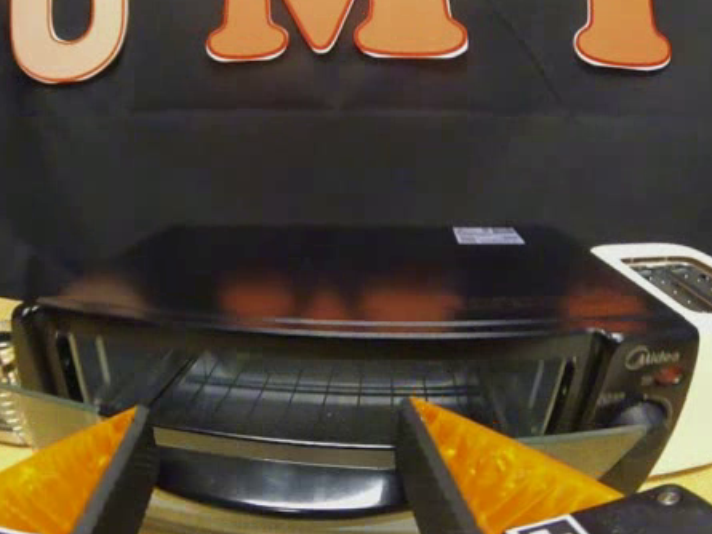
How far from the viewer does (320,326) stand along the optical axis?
20.5 centimetres

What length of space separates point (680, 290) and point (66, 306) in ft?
1.279

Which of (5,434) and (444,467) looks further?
(5,434)

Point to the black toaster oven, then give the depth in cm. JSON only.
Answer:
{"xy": [359, 269], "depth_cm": 27.5}

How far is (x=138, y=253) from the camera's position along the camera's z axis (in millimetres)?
292

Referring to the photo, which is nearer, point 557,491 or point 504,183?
point 557,491

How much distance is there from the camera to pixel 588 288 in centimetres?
24.4

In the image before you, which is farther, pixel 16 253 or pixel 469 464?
pixel 16 253

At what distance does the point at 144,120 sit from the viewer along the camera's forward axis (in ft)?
2.164

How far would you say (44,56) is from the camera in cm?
64.5

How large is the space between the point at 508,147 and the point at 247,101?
1.128ft

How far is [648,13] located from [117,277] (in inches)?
28.56

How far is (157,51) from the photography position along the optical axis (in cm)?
62.9

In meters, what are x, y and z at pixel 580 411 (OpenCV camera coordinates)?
(0.100, 0.075, 0.210)

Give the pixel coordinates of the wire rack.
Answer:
(343, 392)

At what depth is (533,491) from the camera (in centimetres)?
10.2

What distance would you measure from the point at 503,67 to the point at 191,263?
505 mm

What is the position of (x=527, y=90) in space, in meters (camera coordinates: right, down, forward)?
(0.223, -0.245, 0.602)

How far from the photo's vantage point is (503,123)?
0.617 metres
